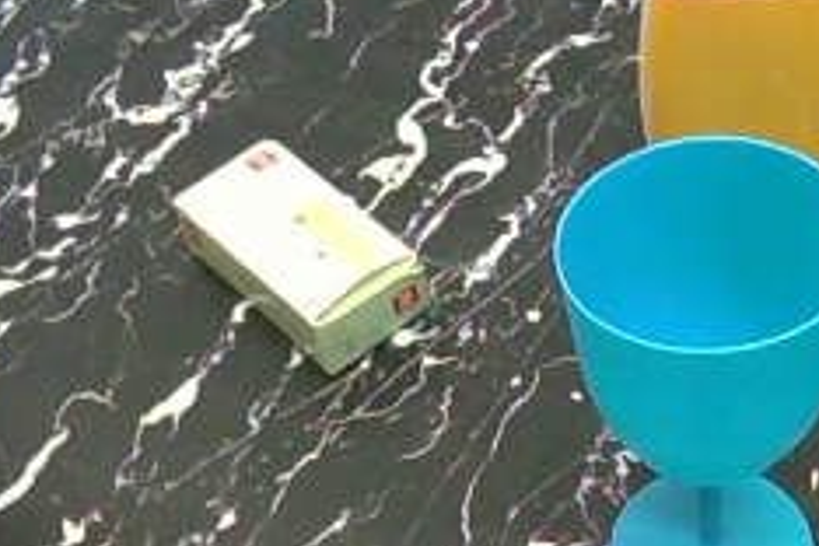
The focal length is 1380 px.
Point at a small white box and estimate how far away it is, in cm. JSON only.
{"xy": [334, 281], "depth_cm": 56.0}
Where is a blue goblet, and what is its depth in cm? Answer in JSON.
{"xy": [705, 250], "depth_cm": 42.3}
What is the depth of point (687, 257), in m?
0.424
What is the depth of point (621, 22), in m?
0.709
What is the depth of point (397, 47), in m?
0.713
